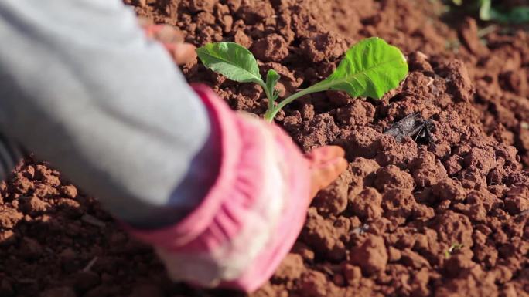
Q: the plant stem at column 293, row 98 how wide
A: 0.005 m
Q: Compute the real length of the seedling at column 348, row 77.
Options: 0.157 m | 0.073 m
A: 0.157 m
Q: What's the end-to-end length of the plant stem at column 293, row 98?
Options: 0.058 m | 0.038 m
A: 0.058 m
